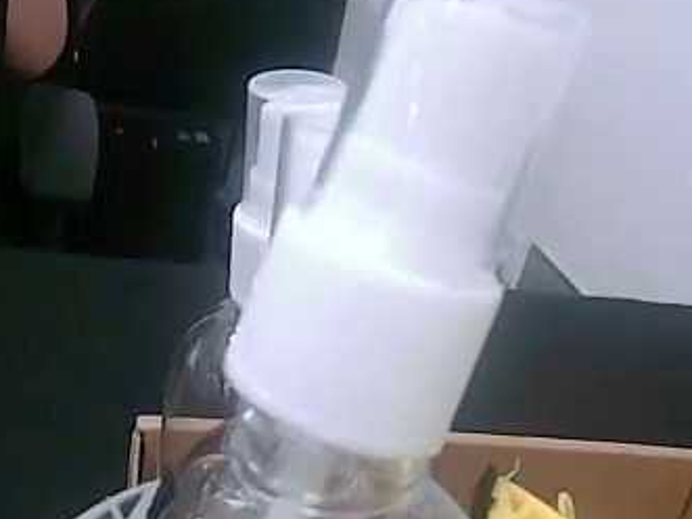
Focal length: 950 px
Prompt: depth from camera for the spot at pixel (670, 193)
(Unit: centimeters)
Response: 109.2

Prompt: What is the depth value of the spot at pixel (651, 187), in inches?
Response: 44.3

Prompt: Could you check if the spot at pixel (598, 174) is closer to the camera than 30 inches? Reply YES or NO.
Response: NO.

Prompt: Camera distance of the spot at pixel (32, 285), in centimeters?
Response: 37.8

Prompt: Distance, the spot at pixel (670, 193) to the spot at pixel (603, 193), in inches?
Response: 4.9

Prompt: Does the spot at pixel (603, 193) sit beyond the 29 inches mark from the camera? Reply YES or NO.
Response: YES.

